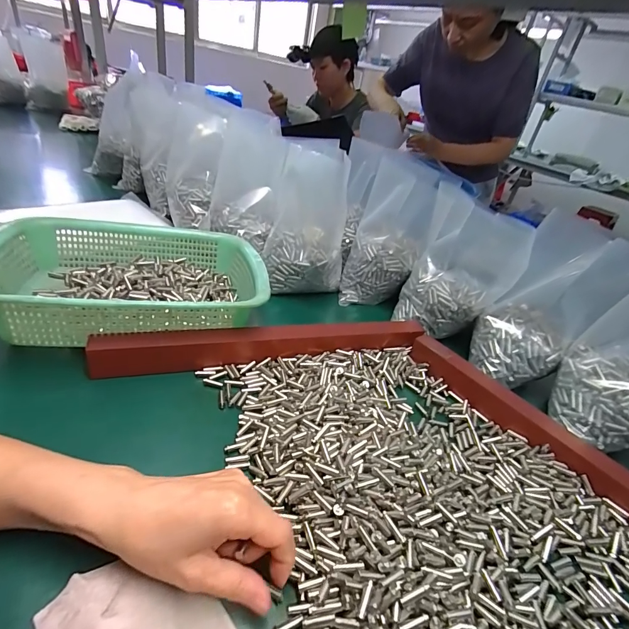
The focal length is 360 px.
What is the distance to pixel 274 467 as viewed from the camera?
30.0 cm

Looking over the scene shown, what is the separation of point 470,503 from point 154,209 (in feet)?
2.439

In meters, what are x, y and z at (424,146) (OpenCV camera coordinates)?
(0.347, -0.529, 1.132)

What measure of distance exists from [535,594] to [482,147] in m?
1.191

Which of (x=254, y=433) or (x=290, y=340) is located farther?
(x=290, y=340)

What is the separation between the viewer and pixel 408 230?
60.5 centimetres

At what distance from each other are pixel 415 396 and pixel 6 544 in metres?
0.377

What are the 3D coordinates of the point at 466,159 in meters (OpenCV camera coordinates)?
(0.492, -0.500, 1.161)

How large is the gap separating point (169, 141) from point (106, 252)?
33.7cm

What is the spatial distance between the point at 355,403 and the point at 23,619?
28.0 cm

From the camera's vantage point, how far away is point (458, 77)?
3.278ft

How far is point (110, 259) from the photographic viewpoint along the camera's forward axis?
509mm

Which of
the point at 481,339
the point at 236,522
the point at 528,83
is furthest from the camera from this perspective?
the point at 528,83

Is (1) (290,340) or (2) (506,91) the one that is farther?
(2) (506,91)

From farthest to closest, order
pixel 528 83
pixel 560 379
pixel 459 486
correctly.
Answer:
pixel 528 83
pixel 560 379
pixel 459 486

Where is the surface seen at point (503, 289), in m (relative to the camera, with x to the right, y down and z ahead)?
(0.243, -0.032, 0.461)

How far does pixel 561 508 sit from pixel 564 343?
20.1cm

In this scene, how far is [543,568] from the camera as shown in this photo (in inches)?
11.06

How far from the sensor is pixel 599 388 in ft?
1.250

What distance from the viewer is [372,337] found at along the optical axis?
0.470 m

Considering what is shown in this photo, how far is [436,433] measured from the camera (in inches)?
14.91

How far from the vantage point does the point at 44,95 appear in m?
1.275

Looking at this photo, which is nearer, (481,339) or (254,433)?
(254,433)
